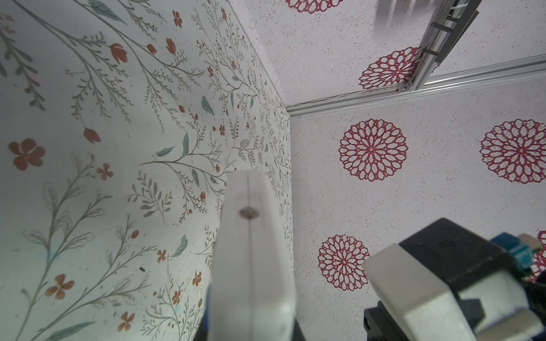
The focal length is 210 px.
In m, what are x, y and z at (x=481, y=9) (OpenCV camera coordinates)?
(0.436, -0.318, 0.514)

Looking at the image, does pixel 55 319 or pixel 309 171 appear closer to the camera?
pixel 55 319

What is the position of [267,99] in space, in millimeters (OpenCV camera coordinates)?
(-21, -176, 574)

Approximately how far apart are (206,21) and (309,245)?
2.331ft

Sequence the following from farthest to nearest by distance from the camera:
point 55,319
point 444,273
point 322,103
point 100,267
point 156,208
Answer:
1. point 322,103
2. point 156,208
3. point 100,267
4. point 55,319
5. point 444,273

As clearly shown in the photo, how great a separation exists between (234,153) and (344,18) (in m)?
0.402

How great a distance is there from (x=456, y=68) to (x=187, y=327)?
0.913 m

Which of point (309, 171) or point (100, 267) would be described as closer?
point (100, 267)

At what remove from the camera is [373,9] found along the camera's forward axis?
1.638 ft

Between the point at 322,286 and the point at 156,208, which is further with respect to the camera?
the point at 322,286

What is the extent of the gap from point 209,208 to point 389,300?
0.233 metres

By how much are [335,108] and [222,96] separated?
599mm

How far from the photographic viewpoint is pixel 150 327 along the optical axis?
7.14 inches

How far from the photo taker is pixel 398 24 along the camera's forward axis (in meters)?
0.541

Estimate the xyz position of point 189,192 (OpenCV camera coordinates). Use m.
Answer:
(-0.102, 0.025, 0.246)

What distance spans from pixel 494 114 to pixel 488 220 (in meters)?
0.291

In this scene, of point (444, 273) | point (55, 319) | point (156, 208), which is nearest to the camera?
point (444, 273)

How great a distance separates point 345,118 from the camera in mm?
840

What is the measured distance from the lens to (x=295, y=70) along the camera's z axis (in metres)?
0.676

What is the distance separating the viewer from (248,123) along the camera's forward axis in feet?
1.433

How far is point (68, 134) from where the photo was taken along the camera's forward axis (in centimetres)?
13.1

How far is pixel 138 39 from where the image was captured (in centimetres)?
19.2

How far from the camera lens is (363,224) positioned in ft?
2.493
